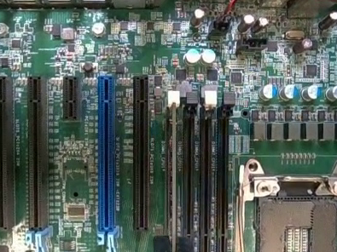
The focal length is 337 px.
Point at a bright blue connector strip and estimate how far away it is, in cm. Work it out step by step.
Pixel: (104, 156)
Opposite edges: (106, 75), (106, 232)
Apparent span = 232 − 75 = 157 px
Real span ≈ 9.0 cm
Distance = focal length × real span ÷ apparent span = 337 × 9.0 ÷ 157 = 19.3 cm
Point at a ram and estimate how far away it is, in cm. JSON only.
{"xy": [172, 174], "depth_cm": 19.2}
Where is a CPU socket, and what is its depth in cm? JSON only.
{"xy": [298, 237], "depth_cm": 20.4}
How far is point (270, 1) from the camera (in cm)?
19.2
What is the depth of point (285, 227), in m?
0.20
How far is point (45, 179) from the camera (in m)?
0.20
